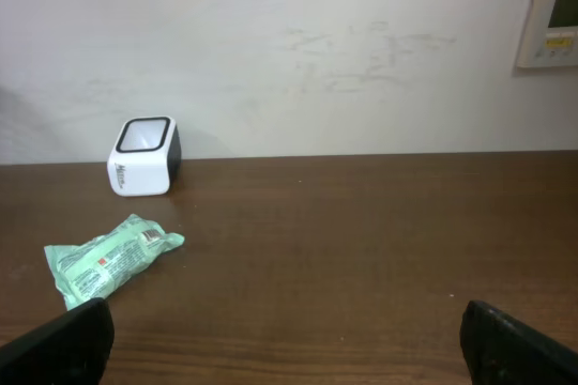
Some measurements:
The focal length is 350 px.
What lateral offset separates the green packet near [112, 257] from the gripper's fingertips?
0.158 m left
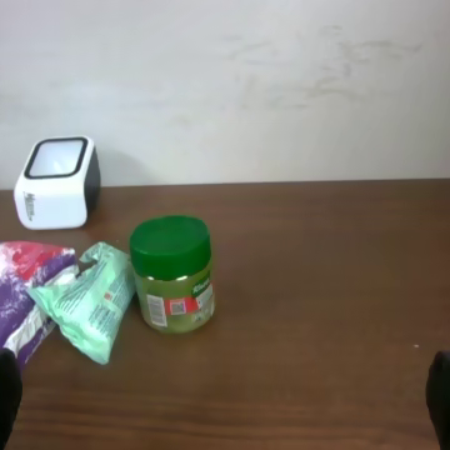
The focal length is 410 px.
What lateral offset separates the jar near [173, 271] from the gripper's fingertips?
0.037 m left
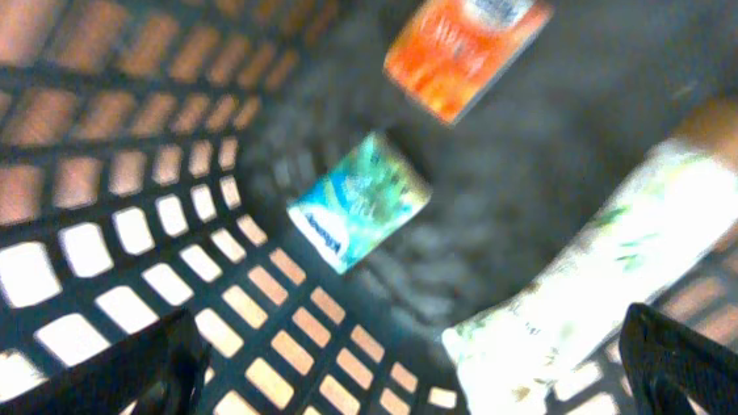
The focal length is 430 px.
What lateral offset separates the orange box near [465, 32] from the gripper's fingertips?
0.027 m right
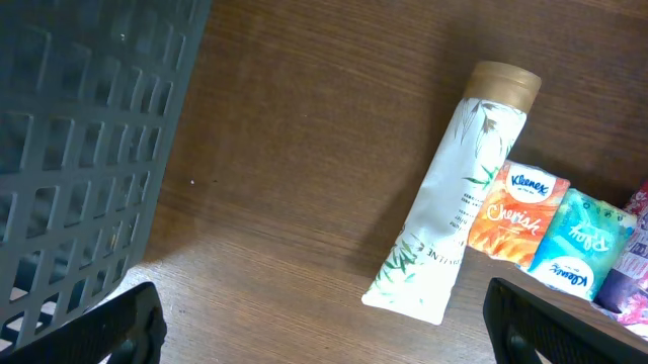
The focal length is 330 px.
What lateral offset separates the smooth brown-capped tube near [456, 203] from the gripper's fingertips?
0.099 m right
